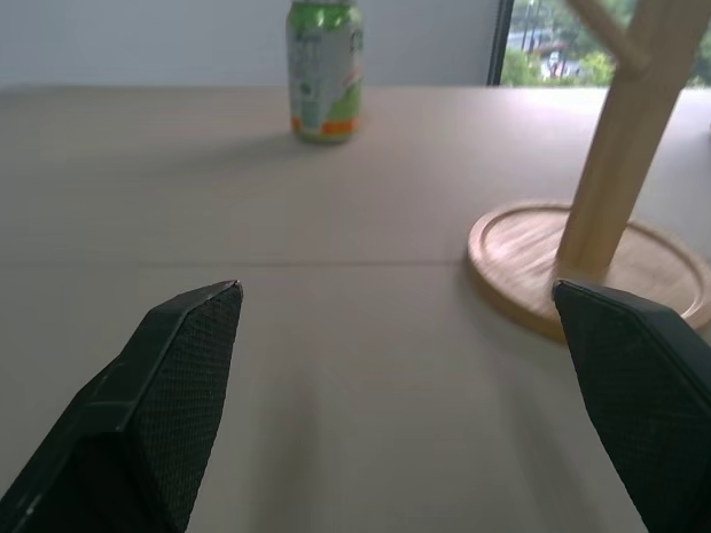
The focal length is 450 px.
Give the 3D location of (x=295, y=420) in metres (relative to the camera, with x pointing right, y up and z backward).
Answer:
(-0.022, -0.055, -0.163)

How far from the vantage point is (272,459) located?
0.490 ft

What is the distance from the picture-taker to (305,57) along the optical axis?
0.368 m

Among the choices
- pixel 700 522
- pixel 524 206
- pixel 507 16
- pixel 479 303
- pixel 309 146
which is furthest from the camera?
pixel 507 16

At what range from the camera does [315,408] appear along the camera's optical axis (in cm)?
16.7

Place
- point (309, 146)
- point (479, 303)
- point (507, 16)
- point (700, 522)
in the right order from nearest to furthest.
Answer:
1. point (700, 522)
2. point (479, 303)
3. point (309, 146)
4. point (507, 16)

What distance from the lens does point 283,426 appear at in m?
0.160

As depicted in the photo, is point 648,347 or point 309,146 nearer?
point 648,347

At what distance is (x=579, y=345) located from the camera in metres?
0.091

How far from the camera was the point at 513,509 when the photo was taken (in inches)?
5.01

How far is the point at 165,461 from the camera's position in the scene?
0.064 metres

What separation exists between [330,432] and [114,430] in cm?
11.2

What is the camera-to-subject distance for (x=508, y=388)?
0.177m

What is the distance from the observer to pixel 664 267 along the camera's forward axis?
0.233 m

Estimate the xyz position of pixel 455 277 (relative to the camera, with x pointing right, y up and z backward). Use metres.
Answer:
(0.053, -0.006, -0.241)

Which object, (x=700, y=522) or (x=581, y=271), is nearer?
(x=700, y=522)

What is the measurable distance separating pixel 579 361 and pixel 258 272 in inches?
7.11

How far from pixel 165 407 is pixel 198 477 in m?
0.019

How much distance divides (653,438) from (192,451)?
0.072 m

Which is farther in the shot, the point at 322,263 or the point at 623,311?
the point at 322,263

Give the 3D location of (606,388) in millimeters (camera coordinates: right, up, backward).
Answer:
(45, -22, -80)

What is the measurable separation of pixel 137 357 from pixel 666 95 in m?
0.211
